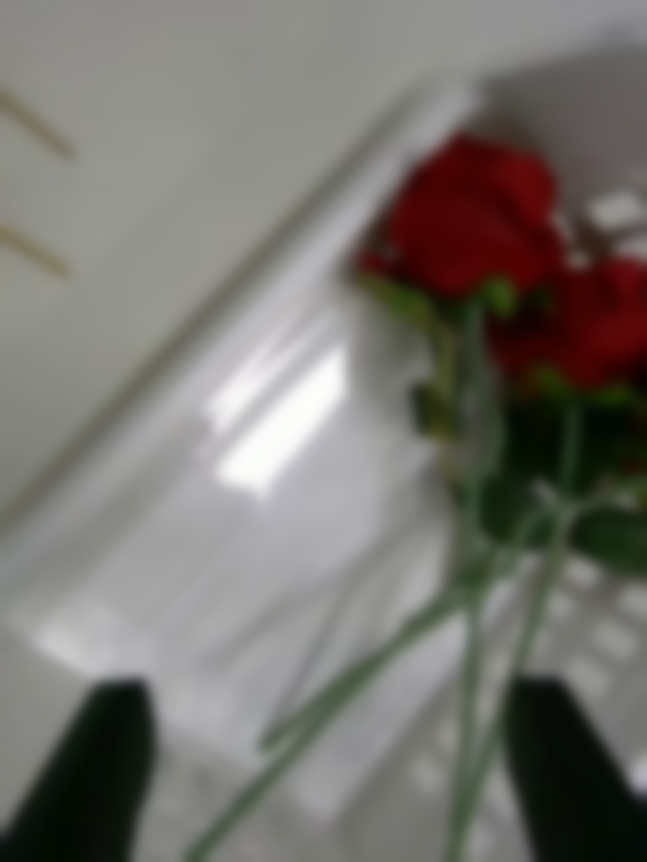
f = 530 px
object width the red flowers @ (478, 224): 6.7 cm
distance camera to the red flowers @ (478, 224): 20.8 cm
